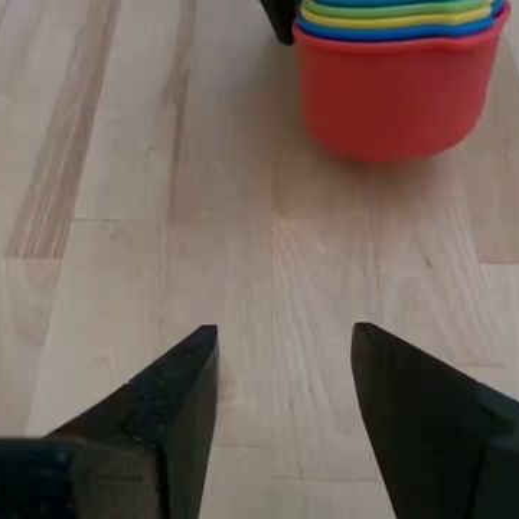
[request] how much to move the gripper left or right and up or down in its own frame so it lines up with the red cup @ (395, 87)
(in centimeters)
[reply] right 5.0 cm, up 5.7 cm
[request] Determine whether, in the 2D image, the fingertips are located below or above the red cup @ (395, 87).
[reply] below
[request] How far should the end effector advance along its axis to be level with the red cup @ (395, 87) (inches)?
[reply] 3.9 in
